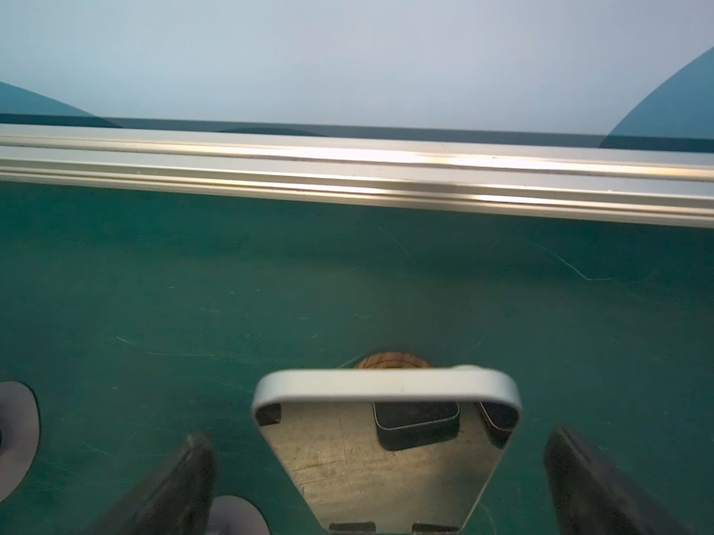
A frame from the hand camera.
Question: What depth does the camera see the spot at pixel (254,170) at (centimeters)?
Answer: 23 cm.

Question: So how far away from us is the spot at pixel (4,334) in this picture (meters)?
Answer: Approximately 0.31 m.

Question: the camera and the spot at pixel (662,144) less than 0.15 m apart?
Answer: No

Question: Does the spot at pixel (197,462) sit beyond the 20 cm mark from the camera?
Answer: No

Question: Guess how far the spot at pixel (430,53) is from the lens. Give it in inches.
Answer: I'd estimate 8 in.

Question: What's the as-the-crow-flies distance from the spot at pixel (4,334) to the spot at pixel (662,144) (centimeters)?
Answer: About 52 cm.

